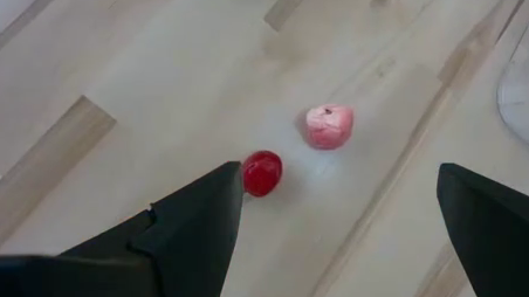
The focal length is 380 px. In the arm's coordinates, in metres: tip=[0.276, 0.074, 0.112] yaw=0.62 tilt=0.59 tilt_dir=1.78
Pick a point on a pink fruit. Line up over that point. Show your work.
Pink fruit: at (328, 126)
Going straight down, the gripper lands at: (280, 181)
Error right in the picture ≈ 0.025 m
Error up in the picture ≈ 0.030 m
Picture right, in the arm's axes = (cos(yaw), sin(yaw)) = (cos(0.62), sin(0.62)) = (0.814, 0.581)
Picture up, in the arm's axes = (-sin(yaw), cos(yaw)) = (-0.581, 0.814)
Move = error right × picture right + error up × picture up = 0.025 × (0.814, 0.581) + 0.030 × (-0.581, 0.814) = (0.003, 0.039) m
Target = tip + move = (0.276, 0.074) + (0.003, 0.039) = (0.279, 0.113) m
Length of the move = √(0.003² + 0.039²) = 0.039 m
Already lined up (within 0.02 m)? 0.039 ≥ 0.02, so no
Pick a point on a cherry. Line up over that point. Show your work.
Cherry: at (263, 173)
Going straight down, the gripper lands at: (280, 181)
Error right in the picture ≈ -0.009 m
Error up in the picture ≈ 0.004 m
Picture right, in the arm's axes = (cos(yaw), sin(yaw)) = (cos(0.62), sin(0.62)) = (0.814, 0.581)
Picture up, in the arm's axes = (-sin(yaw), cos(yaw)) = (-0.581, 0.814)
Move = error right × picture right + error up × picture up = -0.009 × (0.814, 0.581) + 0.004 × (-0.581, 0.814) = (-0.010, -0.002) m
Target = tip + move = (0.276, 0.074) + (-0.010, -0.002) = (0.266, 0.072) m
Length of the move = √((-0.010)² + (-0.002)²) = 0.010 m
Already lined up (within 0.02 m)? 0.010 < 0.02, so yes
